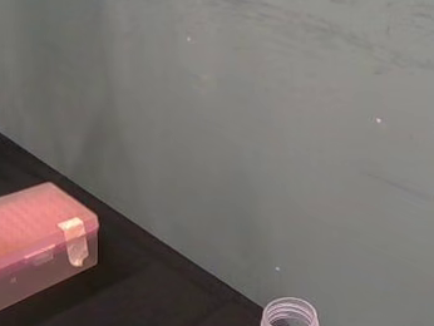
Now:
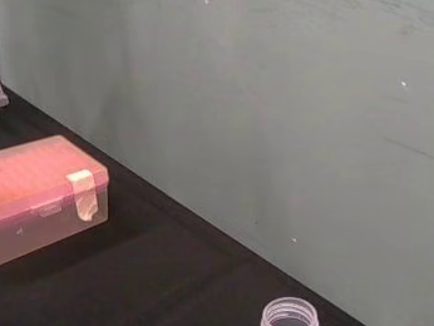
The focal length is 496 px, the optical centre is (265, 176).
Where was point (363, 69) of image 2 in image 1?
[340, 106]
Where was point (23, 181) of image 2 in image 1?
[16, 230]
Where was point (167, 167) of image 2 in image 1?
[151, 198]
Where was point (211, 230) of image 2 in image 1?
[197, 271]
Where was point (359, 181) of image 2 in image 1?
[339, 212]
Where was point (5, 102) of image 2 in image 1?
out of view
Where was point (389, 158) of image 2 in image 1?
[367, 191]
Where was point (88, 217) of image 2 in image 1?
[78, 263]
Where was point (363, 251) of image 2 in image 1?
[344, 279]
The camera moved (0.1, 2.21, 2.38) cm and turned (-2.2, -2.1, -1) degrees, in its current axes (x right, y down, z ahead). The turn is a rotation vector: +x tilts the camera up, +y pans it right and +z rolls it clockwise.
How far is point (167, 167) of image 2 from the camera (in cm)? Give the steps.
In image 1: (151, 198)
Lens distortion: small
Without the rotation = (151, 198) rotated by (2.2, 2.1, 1) degrees = (170, 177)
Shift in y = 177 - 167 = 10 px
Pixels from centre = 177 - 176 = 1 px
Depth = (focal length · move down - pixels from centre · move ahead) / shift = (496 · 2.21 - 1 · 2.38) / 10 = (1096.16 - 2.38) / 10 = 1093.78 / 10 = 109.4 cm
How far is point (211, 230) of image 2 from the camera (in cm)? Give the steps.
In image 1: (197, 271)
Lens distortion: small
Without the rotation = (197, 271) rotated by (2.2, 2.1, 1) degrees = (214, 250)
Shift in y = 250 - 230 = 20 px
Pixels from centre = 250 - 176 = 74 px
Depth = (focal length · move down - pixels from centre · move ahead) / shift = (496 · 2.21 - 74 · 2.38) / 20 = (1096.16 - 176.12) / 20 = 920.04 / 20 = 46.0 cm
